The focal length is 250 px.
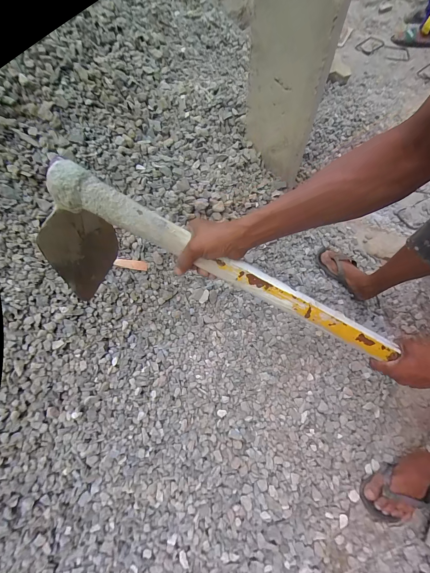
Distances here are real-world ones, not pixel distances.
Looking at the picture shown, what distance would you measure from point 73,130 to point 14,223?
253mm

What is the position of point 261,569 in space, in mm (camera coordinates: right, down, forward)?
(113, 689, 616)

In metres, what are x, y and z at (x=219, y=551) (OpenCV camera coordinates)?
(0.012, 0.637, 0.608)

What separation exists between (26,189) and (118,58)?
428mm

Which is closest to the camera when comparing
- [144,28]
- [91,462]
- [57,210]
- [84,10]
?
[57,210]

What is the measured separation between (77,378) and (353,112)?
1.615 m

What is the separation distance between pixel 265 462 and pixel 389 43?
7.535 ft

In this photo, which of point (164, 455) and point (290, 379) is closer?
point (164, 455)

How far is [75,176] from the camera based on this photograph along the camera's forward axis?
1.092ft

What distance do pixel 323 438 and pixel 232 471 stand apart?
0.874ft

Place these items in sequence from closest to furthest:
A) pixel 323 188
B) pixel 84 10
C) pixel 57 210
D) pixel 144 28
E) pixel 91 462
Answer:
pixel 323 188 → pixel 57 210 → pixel 91 462 → pixel 84 10 → pixel 144 28

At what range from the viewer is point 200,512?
2.020 ft

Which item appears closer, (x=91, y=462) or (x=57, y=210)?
(x=57, y=210)

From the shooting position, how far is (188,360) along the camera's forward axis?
0.658 m

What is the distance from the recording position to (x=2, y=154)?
51.2 centimetres

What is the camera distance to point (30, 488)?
53.5 centimetres

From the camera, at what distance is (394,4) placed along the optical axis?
1.675 meters

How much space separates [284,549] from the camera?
62.8 centimetres

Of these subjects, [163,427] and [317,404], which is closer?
[163,427]

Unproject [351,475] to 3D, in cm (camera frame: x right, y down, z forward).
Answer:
(36.9, 51.2, 68.5)

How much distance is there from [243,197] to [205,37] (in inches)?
35.71

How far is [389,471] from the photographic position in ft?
2.233

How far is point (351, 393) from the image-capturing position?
748 mm
